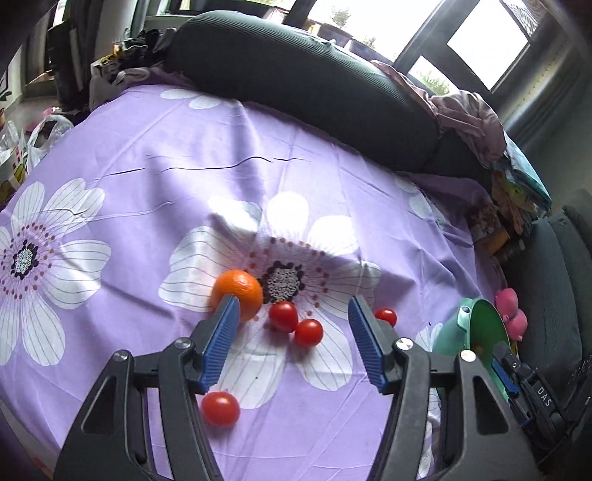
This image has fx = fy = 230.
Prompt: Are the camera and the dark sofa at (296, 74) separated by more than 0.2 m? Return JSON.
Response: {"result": true}

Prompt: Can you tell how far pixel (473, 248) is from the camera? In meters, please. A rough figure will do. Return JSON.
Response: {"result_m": 0.46}

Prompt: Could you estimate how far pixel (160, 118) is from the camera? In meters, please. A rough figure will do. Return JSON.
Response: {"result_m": 0.29}

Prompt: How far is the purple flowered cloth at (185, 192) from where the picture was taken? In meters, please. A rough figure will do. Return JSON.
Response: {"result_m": 0.22}

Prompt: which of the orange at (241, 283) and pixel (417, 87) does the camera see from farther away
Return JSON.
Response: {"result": "pixel (417, 87)"}

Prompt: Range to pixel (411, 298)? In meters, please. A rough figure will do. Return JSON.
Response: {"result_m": 0.27}

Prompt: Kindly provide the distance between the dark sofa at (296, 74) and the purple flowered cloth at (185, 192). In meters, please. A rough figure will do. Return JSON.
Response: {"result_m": 0.39}

